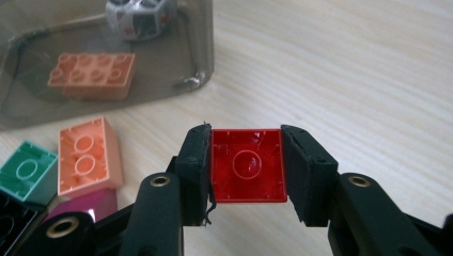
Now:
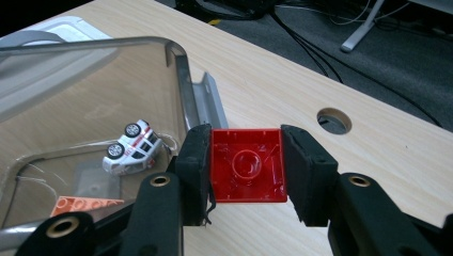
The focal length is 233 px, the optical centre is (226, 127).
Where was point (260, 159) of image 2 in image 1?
moved
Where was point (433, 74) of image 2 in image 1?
out of view
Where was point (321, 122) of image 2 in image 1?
out of view
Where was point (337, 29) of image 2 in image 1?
out of view
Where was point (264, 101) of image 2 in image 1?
out of view
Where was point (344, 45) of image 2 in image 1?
out of view
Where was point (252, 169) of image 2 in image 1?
moved
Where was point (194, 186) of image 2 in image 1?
on the gripper
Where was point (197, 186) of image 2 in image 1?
on the gripper
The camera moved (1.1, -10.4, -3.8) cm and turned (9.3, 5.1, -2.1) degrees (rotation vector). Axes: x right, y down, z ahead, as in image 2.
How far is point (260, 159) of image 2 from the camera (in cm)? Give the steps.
Match in image 1: it moved, so can't triangulate
Depth ≈ 9.8 cm
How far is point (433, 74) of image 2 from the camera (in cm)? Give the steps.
Match in image 1: out of view, so can't triangulate
Depth ≈ 140.3 cm
